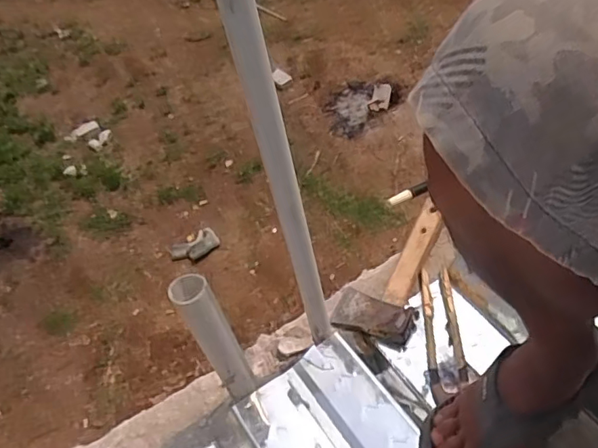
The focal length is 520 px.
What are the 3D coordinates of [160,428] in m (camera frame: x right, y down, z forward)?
(-0.152, 0.231, 0.609)

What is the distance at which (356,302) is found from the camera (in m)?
0.657

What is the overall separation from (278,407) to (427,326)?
202 millimetres

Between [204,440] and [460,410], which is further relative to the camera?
[204,440]

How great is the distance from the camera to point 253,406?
568 mm

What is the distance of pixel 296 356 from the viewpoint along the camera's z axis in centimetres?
62.5

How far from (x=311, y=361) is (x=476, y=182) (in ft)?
1.436

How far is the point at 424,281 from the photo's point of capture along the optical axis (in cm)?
65.3

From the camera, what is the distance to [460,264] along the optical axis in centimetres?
67.2

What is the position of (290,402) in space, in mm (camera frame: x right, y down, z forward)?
(-7, 191, 561)

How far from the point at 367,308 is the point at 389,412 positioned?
143 mm

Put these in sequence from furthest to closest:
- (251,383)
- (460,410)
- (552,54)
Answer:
(251,383)
(460,410)
(552,54)

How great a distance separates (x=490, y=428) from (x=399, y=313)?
0.591 feet

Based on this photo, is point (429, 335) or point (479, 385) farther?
point (429, 335)

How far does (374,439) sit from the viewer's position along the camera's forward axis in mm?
522

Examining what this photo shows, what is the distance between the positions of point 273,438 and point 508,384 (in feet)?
0.801

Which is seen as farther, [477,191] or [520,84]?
[477,191]

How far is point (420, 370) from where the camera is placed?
1.945 feet

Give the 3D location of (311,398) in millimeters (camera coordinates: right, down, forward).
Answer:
(15, 188, 561)

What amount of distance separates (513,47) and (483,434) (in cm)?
40.6

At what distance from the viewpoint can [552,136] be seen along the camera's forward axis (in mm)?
165

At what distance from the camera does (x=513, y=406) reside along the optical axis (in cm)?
45.8

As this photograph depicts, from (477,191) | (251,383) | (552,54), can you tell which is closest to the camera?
(552,54)
